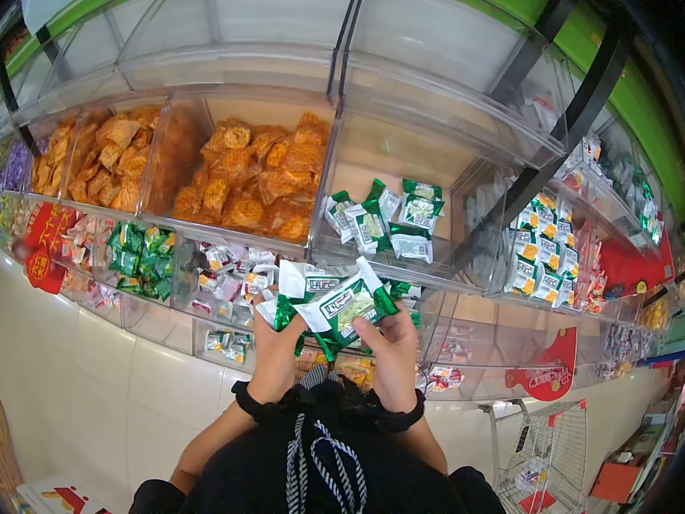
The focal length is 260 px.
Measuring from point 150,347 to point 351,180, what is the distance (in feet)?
4.378

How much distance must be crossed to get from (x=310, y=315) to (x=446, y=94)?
0.881 feet

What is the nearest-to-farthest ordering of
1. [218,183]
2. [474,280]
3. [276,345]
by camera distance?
[276,345] < [218,183] < [474,280]

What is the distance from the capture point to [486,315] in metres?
0.745

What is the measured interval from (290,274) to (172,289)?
15.67 inches

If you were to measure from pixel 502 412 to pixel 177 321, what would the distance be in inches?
74.32

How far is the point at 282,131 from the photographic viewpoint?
0.486 m

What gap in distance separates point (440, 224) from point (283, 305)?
437 millimetres

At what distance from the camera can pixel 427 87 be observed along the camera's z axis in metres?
0.212

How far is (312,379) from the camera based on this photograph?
0.408 metres

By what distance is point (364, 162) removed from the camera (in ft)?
1.865

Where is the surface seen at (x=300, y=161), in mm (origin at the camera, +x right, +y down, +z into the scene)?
(-73, -171, 445)

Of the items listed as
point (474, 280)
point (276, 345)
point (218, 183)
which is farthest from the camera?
point (474, 280)

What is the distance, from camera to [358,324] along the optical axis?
0.270 m

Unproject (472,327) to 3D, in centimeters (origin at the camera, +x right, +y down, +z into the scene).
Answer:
(46.7, 24.6, 83.2)

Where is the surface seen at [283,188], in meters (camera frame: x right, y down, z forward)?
(-0.106, -0.126, 0.460)

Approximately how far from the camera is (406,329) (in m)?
0.286

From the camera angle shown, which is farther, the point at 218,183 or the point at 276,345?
the point at 218,183

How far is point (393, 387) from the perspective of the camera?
259 millimetres

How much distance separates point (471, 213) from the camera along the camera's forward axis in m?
0.546

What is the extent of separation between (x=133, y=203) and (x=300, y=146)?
33.3 centimetres

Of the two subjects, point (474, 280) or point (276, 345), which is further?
point (474, 280)
